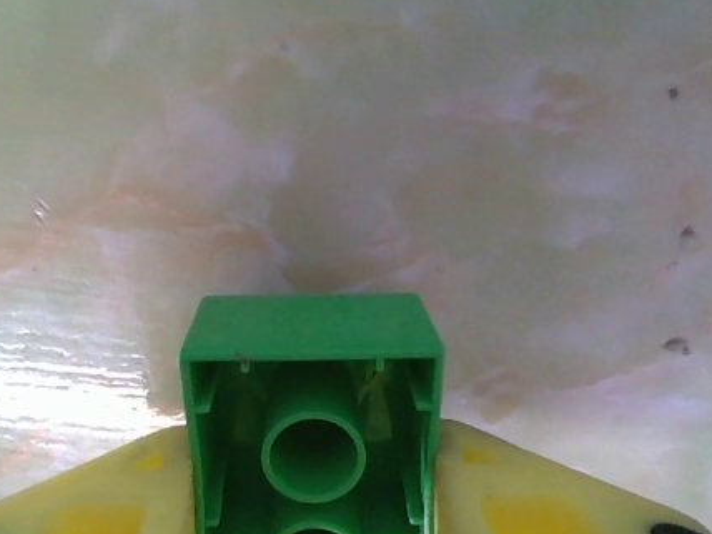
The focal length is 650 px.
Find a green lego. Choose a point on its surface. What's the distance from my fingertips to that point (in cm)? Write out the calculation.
Where the fingertips would meet: pixel (312, 459), depth ≈ 9.3 cm
Green lego: pixel (313, 391), depth ≈ 8.0 cm
Ahead = object depth - fingertip depth = 8.0 - 9.3 = -1.3 cm
Right of the fingertips ≈ 0.0 cm
Down from the fingertips ≈ -1.4 cm
Distance = √(ahead² + right² + down²) = √((-1.3)² + 0.0² + (-1.4)²) = 1.9 cm
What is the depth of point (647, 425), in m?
0.11
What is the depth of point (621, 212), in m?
0.10
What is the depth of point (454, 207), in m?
0.10
